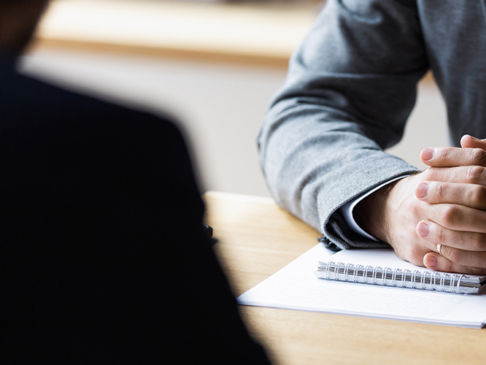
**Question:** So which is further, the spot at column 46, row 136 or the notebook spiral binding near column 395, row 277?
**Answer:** My answer is the notebook spiral binding near column 395, row 277.

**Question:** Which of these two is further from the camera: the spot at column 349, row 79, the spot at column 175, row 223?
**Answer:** The spot at column 349, row 79 sits farther back.

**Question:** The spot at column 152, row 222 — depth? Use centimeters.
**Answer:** Maybe 58.6 centimeters.

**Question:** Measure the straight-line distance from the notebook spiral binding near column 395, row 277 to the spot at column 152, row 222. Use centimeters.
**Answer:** It's about 37.0 centimeters.

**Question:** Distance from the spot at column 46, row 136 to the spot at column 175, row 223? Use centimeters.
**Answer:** Close to 9.1 centimeters.

